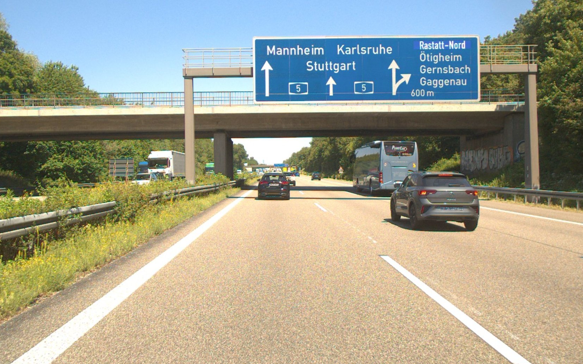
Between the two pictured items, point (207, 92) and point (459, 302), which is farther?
point (207, 92)

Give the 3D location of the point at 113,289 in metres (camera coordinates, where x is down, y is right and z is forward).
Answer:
(1.33, -2.30, 7.36)

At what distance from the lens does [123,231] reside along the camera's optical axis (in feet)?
40.0

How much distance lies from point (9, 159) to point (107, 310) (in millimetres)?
68470

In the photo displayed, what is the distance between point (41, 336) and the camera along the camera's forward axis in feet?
17.5

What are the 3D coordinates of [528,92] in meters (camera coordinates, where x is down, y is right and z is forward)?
(-4.79, 13.24, 31.59)

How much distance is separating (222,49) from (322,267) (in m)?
23.8

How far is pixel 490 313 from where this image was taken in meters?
6.30

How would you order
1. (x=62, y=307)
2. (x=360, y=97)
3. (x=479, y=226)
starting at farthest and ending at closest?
(x=360, y=97)
(x=479, y=226)
(x=62, y=307)

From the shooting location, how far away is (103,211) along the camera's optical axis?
13.2m

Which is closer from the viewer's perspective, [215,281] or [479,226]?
[215,281]

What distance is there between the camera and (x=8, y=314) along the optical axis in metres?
6.07

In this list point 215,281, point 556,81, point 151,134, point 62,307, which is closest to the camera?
point 62,307

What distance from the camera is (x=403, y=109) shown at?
46.1m

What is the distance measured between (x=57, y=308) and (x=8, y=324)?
68cm

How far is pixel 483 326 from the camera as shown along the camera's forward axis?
5.72 meters

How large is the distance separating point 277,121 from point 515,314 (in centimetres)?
4269

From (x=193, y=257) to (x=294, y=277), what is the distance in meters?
2.46

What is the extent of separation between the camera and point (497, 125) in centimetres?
4765

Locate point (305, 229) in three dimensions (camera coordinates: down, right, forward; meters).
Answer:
(1.21, 0.38, 15.29)

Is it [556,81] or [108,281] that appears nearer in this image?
[108,281]

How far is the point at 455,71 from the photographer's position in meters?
31.4

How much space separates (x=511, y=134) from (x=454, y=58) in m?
17.0
